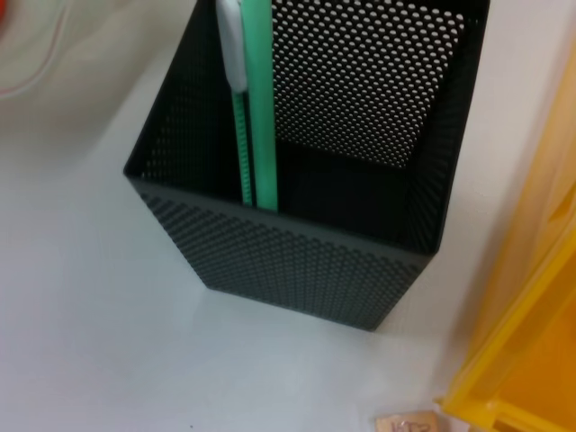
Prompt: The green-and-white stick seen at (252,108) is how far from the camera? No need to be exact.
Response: About 16 cm

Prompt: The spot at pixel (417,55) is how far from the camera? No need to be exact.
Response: About 16 cm

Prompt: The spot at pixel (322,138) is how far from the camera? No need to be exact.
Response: About 22 cm

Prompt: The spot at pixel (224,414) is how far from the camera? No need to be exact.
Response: About 21 cm

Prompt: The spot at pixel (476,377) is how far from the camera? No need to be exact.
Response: About 14 cm

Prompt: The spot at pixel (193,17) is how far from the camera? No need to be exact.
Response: About 14 cm

